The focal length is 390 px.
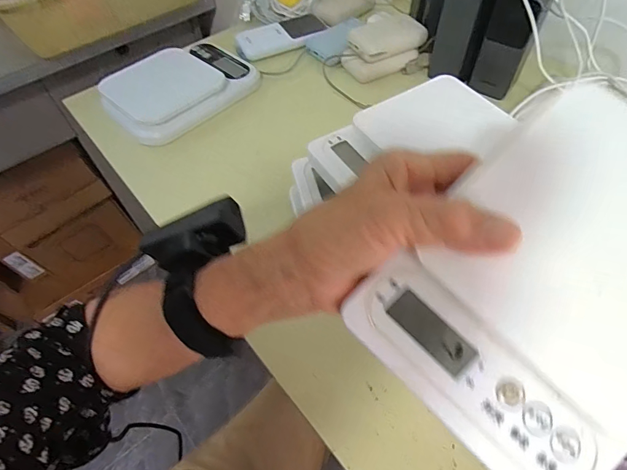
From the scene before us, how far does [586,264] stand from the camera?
173 millimetres

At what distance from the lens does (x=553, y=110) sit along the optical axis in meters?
0.19

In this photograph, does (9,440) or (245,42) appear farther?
(245,42)

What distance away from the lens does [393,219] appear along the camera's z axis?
177 millimetres

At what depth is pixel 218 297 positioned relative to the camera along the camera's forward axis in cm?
23.4

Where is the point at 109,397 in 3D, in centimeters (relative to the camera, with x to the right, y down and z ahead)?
(-15.8, 12.6, 30.1)

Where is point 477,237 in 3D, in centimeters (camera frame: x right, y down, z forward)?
(7.2, 0.1, 17.0)

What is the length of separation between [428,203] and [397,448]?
8.63 inches

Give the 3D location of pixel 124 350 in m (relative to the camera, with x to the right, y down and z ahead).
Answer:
(-0.136, 0.083, 0.280)

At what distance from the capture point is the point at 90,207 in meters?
1.06

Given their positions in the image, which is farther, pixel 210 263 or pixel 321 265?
pixel 210 263

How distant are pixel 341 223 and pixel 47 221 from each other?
1.09 metres

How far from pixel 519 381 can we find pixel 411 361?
4.9 cm

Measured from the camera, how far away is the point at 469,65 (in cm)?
53.1

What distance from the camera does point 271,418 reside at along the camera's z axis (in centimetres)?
54.3

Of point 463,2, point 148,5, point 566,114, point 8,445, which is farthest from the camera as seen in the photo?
point 148,5

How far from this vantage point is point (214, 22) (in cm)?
80.1

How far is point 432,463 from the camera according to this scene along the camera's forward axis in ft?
0.96

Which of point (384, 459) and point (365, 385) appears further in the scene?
point (365, 385)

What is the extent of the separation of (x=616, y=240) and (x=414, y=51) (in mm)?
468

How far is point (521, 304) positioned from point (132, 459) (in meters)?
1.08

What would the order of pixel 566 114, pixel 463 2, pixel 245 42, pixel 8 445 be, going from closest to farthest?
pixel 566 114 < pixel 8 445 < pixel 463 2 < pixel 245 42

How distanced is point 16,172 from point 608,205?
985mm
